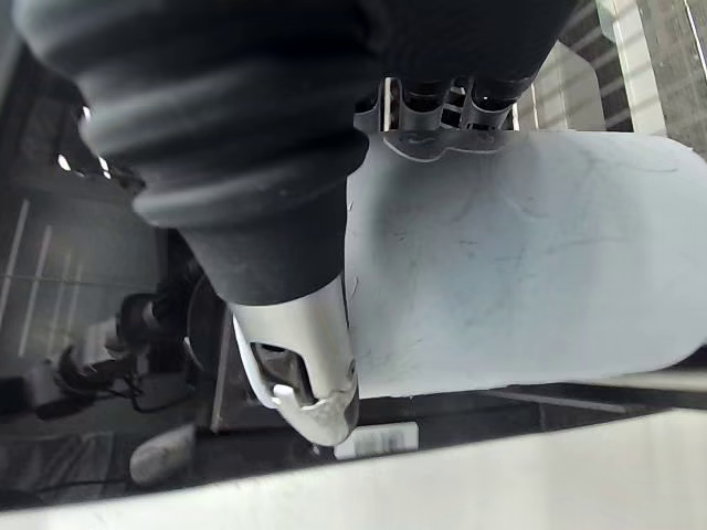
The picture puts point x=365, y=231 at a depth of 8.7cm.
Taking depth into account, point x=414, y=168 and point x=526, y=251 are 3.9cm apart.
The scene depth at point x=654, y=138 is 11.4cm.
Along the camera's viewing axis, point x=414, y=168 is 9.3cm out.
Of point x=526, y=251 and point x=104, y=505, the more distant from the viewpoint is point x=104, y=505.
